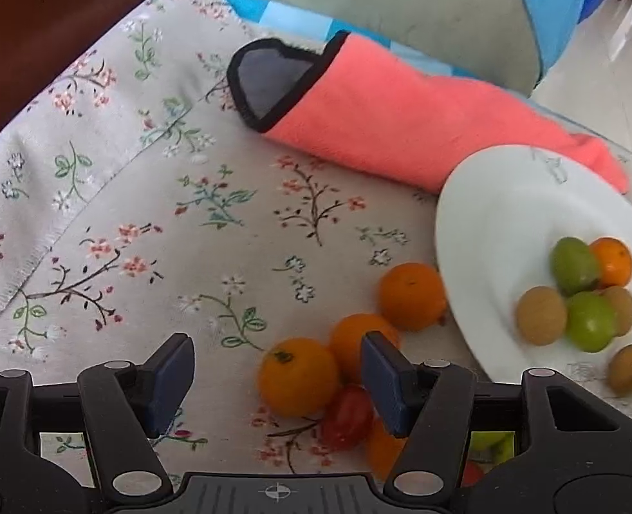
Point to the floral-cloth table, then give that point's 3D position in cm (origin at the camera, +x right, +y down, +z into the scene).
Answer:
[124,233], at (-9.2, -1.1, 21.9)

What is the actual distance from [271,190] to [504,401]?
185 millimetres

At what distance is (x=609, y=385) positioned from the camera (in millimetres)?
224

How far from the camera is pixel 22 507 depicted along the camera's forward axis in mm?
52

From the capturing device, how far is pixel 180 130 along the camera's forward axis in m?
0.27

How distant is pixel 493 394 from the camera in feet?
0.31

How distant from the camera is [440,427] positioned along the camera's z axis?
0.08 meters

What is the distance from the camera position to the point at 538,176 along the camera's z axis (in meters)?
0.30

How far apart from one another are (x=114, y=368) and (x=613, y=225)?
32.9 cm

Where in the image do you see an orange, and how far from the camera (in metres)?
(298, 376), 0.177 metres

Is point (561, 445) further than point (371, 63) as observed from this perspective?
No

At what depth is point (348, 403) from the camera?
184 mm

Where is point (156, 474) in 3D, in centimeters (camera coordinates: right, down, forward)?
(-2.3, 3.3, 6.4)

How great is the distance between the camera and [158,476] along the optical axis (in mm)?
64

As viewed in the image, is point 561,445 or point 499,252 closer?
point 561,445

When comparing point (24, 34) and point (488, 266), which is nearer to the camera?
point (24, 34)

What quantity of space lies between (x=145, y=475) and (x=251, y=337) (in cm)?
14.1

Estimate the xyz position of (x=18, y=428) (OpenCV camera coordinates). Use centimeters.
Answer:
(-5.2, 3.2, 7.0)

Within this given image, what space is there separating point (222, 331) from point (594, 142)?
0.31 m
